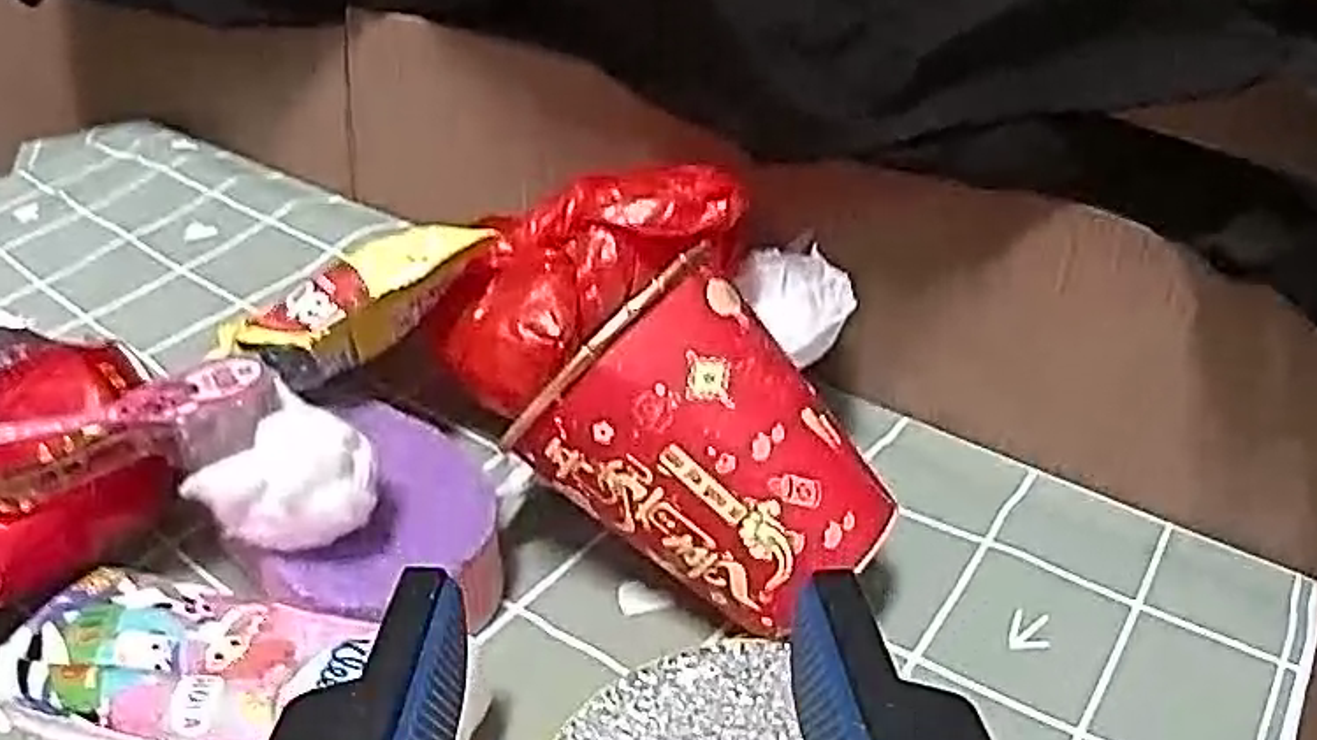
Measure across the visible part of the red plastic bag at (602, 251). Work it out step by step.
True size ≈ 10.5 cm
Edge pixels: (442, 358), (723, 171)
Size in pixels = √((723 − 442)² + (358 − 171)²) = 338 px
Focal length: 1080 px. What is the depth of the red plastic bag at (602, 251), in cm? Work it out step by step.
Depth = focal length × true size / size in pixels = 1080 × 10.5 / 338 = 33.6 cm
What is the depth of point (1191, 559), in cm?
29.6
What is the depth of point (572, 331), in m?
0.314
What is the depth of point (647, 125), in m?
0.387
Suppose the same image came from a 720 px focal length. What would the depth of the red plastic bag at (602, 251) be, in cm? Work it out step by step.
Depth = focal length × true size / size in pixels = 720 × 10.5 / 338 = 22.4 cm
